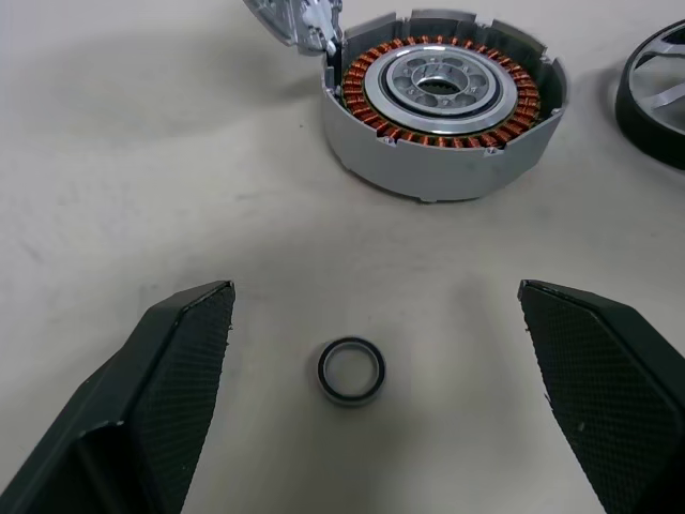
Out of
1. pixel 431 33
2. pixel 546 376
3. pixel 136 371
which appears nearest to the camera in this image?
pixel 136 371

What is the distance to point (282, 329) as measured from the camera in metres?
0.129

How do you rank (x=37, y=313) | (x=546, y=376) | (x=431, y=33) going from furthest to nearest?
(x=431, y=33) > (x=37, y=313) > (x=546, y=376)

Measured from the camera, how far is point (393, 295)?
136mm

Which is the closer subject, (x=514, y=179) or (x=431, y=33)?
(x=514, y=179)

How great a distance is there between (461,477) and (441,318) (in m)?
0.045

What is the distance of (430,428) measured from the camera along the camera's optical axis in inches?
4.38

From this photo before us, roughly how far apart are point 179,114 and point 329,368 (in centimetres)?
13.7

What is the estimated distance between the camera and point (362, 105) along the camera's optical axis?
0.521 ft

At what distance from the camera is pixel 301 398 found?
11.7 cm

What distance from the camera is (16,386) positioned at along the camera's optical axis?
11.9 cm

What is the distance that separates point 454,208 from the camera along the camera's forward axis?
0.516 feet

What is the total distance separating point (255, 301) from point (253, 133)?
0.272 feet

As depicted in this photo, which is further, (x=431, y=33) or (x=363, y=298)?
(x=431, y=33)

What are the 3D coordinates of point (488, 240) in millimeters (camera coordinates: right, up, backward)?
(52, 6, -149)

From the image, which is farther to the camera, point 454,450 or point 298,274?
point 298,274

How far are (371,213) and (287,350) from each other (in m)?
0.060

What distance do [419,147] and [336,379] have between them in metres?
0.076

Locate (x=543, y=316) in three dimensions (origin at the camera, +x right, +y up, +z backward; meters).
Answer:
(0.045, -0.013, -0.092)

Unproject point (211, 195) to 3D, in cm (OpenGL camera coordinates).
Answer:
(-5.0, 2.4, -16.1)

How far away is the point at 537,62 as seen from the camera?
0.168 metres

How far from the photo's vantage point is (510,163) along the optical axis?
0.476ft

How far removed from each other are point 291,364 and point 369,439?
3.0cm
